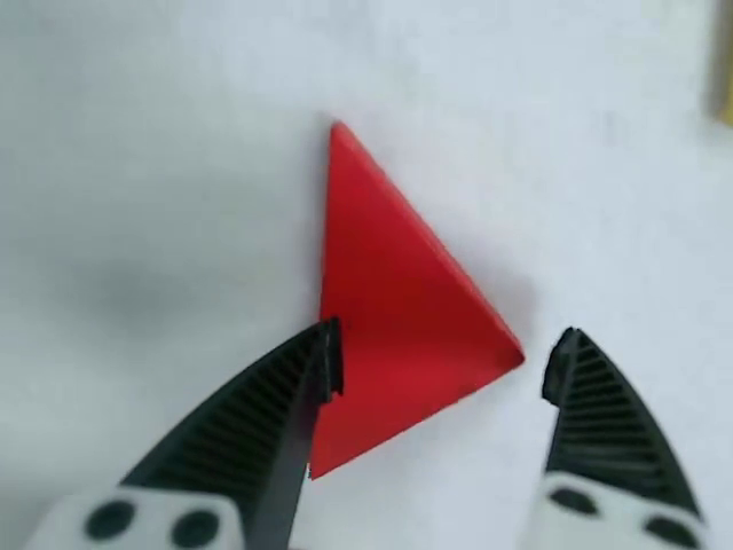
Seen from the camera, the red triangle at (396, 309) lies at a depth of 12 cm.
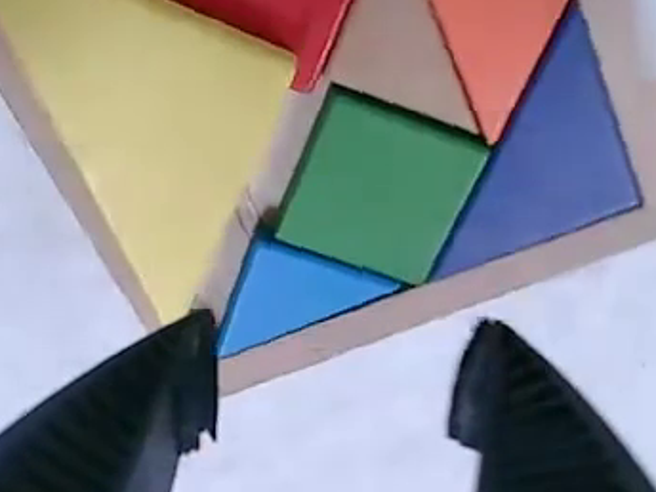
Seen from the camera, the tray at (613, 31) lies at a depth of 17 cm.
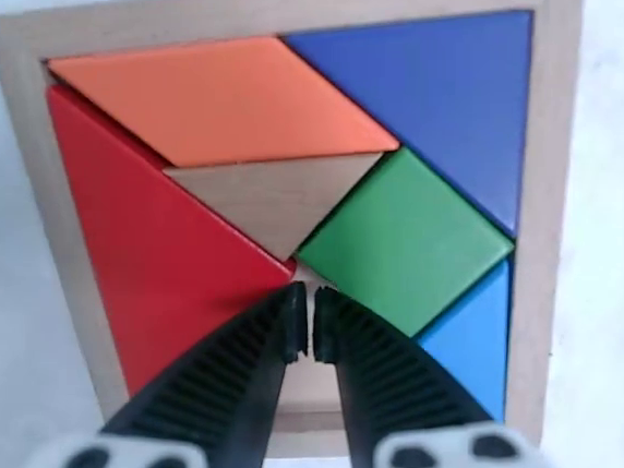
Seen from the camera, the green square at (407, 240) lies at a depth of 11 cm.
